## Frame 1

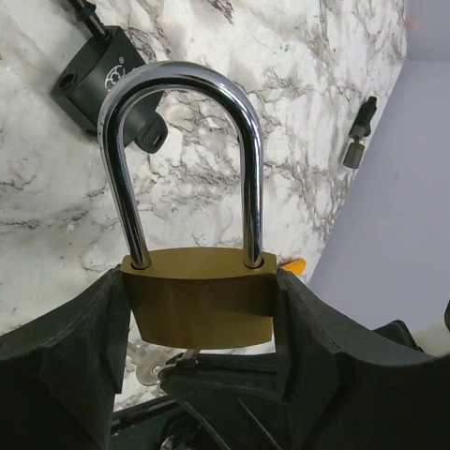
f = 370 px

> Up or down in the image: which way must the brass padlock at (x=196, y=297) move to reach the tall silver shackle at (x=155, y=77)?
up
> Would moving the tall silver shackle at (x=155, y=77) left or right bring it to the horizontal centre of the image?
right
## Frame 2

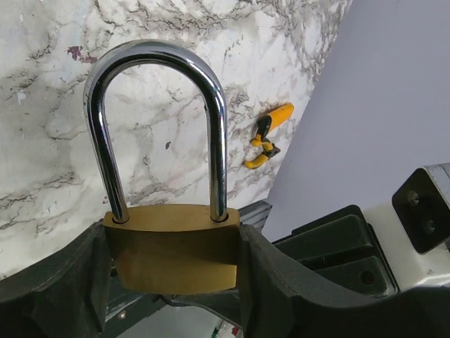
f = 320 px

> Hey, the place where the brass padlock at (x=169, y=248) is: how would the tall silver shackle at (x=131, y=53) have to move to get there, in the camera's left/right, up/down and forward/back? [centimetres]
right 1 cm, down 6 cm, forward 4 cm
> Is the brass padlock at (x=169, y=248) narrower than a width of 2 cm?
no
